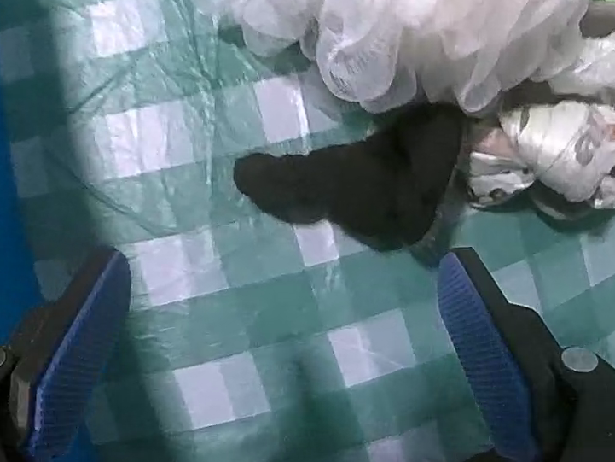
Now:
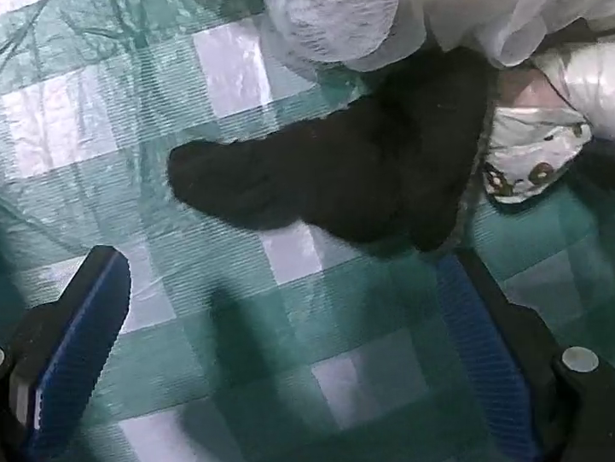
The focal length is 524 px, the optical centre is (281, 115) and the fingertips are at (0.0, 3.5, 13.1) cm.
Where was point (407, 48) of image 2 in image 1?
[404, 97]
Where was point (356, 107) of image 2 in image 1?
[370, 139]
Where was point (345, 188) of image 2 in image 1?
[357, 196]
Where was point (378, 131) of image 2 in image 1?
[382, 156]
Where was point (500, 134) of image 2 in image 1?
[472, 168]
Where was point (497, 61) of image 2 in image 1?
[464, 107]
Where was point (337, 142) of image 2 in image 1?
[354, 162]
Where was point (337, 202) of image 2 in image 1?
[351, 207]
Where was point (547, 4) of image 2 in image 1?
[496, 69]
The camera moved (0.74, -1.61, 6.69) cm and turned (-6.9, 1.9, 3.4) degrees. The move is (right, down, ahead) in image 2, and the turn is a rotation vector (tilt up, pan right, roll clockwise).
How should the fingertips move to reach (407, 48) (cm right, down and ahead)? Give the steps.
Match in image 1: (404, 97)
Lens distortion: small
Without the rotation = (404, 97) rotated by (6.9, -1.9, -3.4) degrees = (384, 27)
Parallax in x = 384 - 407 = -23 px
Pixels from centre = 384 - 281 = 103 px
Depth = (focal length · move right - pixels from centre · move ahead) / parallax = (524 · 0.74 - 103 · 6.69) / (-23) = (387.76 - 689.07) / (-23) = -301.31 / (-23) = 13.1 cm
Right of the camera = (x - centre x) · depth / focal length = (407 - 281) · 13.1 / 524 = 3.1 cm
Down from the camera = (y - centre y) · depth / focal length = (48 - 115) · 13.1 / 524 = -1.7 cm
Offset = (right, down, depth) - fingertips = (3.1, -1.7, 13.1) - (0.0, 3.5, 13.1) = (3.1, -5.2, 0.0) cm
If I closed now, would that point be between the fingertips? no
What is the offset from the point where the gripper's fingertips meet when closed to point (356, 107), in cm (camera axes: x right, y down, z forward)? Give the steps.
Match in image 1: (370, 139)
Lens distortion: small
Without the rotation = (370, 139) rotated by (6.9, -1.9, -3.4) degrees = (352, 71)
Parallax in y = 71 - 107 = -36 px
Pixels from centre = 71 - 115 = -44 px
Depth = (focal length · move down - pixels from centre · move ahead) / parallax = (524 · (-1.61) - (-44) · 6.69) / (-36) = (-843.64 - (-294.36)) / (-36) = -549.28 / (-36) = 15.3 cm
Right of the camera = (x - centre x) · depth / focal length = (356 - 281) · 15.3 / 524 = 2.2 cm
Down from the camera = (y - centre y) · depth / focal length = (107 - 115) · 15.3 / 524 = -0.2 cm
Offset = (right, down, depth) - fingertips = (2.2, -0.2, 15.3) - (0.0, 3.5, 13.1) = (2.2, -3.7, 2.2) cm
If I closed now, would that point be between the fingertips? no
